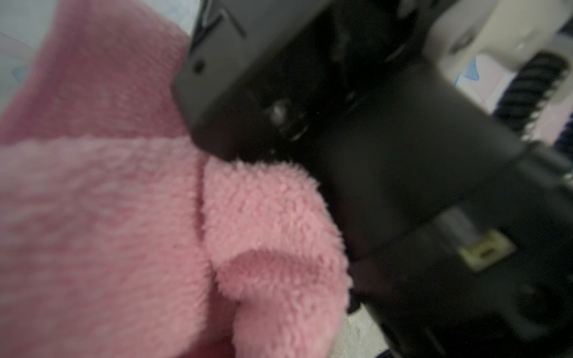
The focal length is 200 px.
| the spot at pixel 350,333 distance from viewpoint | 36.1cm. |
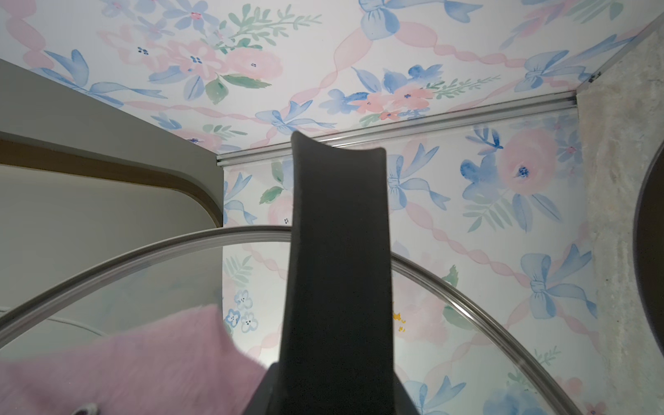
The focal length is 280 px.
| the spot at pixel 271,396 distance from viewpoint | 7.6cm. |
